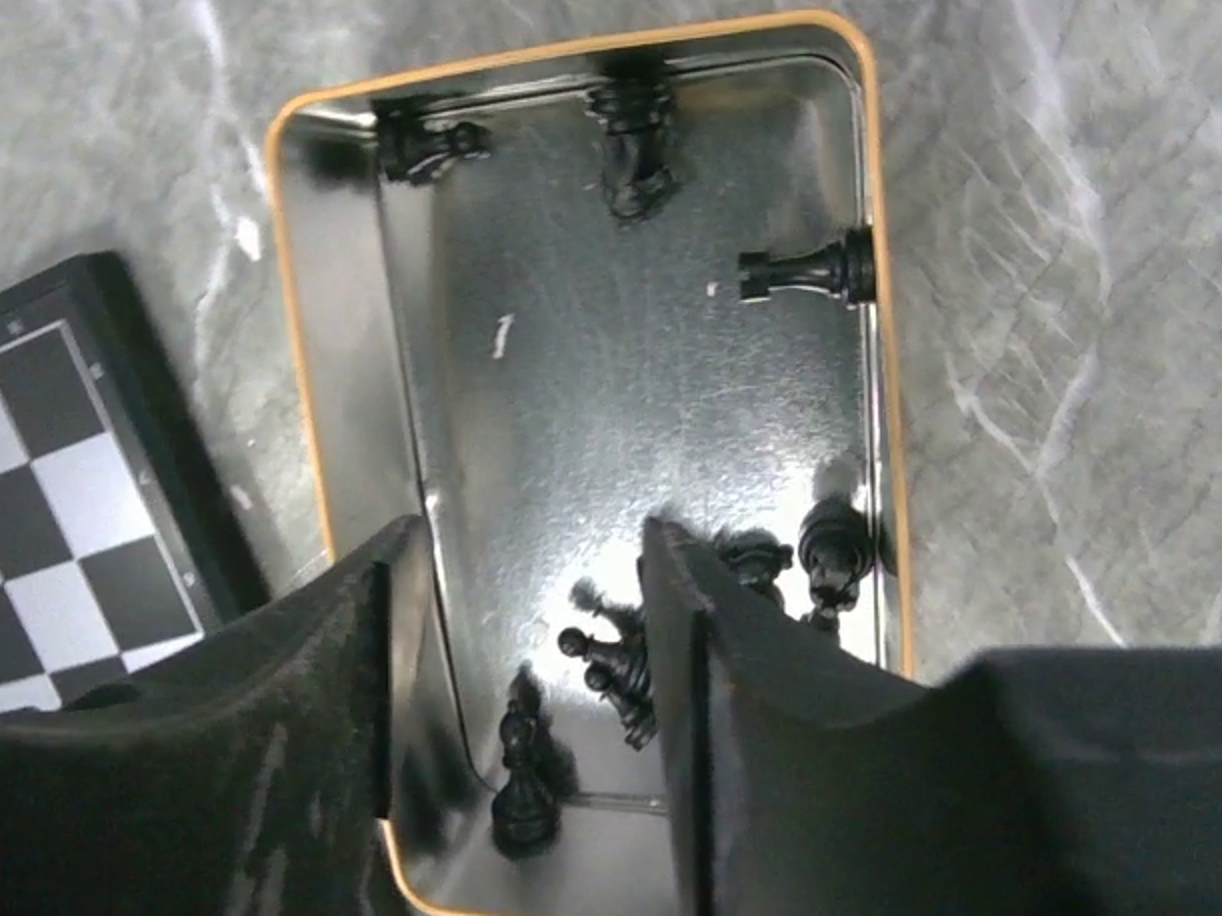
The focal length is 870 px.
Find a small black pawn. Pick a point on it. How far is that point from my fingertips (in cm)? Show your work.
Where the fingertips would meet: pixel (536, 541), depth: about 14.9 cm
Small black pawn: pixel (521, 807), depth: about 23.5 cm
Forward = object depth - fingertip depth = 23.5 - 14.9 = 8.6 cm
Right of the fingertips: about -0.7 cm
Down from the fingertips: about 8.3 cm
Total distance = sqrt(forward^2 + right^2 + down^2) = sqrt(8.6^2 + (-0.7)^2 + 8.3^2) = 12.0 cm
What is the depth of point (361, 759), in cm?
10.4
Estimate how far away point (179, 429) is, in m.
0.25
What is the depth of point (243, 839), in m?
0.07
